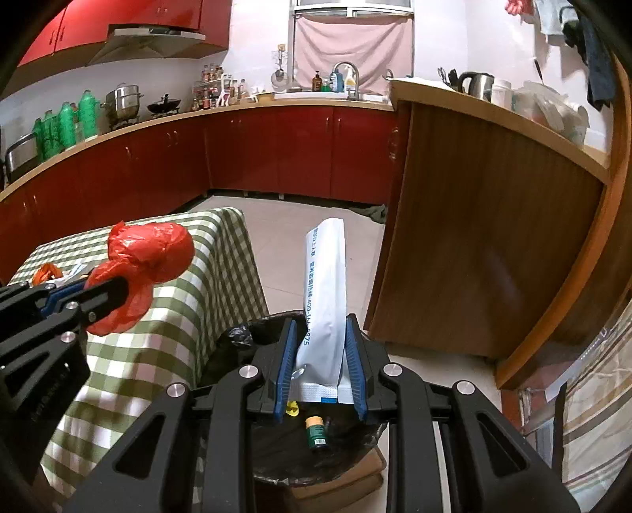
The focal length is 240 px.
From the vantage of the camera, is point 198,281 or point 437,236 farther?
point 437,236

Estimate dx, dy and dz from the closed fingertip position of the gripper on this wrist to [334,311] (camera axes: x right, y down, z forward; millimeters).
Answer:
(6, -14, -14)

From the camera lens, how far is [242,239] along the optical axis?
0.422m

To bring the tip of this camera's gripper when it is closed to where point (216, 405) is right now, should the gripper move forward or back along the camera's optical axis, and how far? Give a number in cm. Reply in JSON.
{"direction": "back", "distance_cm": 7.1}

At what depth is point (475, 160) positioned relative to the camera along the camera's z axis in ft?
1.214

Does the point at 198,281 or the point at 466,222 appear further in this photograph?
the point at 466,222

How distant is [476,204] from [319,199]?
146.9 cm

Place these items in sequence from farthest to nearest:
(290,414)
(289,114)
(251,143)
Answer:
(251,143) > (289,114) > (290,414)

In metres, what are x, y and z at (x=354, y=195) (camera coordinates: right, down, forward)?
(0.243, -0.484, 1.613)

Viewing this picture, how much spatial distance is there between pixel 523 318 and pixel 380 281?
481 mm

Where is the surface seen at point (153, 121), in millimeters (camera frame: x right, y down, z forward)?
(-1049, -908, 1053)

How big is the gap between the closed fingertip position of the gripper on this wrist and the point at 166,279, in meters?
0.108

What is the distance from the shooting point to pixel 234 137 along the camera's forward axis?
154.4 cm

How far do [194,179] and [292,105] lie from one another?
0.941 m

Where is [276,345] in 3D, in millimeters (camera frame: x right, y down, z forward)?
(-18, 33, 96)

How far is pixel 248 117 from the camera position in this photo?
56.31 inches

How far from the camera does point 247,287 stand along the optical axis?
446mm

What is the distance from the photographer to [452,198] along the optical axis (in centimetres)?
43.1

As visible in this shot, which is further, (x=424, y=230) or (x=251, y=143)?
(x=251, y=143)

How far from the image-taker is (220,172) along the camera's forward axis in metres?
1.757

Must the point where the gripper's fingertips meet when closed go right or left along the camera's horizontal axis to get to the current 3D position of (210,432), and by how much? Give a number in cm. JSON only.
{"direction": "left", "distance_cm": 3.0}

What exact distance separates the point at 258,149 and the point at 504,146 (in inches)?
62.91

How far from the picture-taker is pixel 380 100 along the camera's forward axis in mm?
1557

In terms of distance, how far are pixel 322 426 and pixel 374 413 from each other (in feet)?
0.816

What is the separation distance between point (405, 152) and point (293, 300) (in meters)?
0.724

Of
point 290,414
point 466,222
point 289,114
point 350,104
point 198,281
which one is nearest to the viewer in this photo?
point 198,281

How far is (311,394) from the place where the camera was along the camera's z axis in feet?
0.339
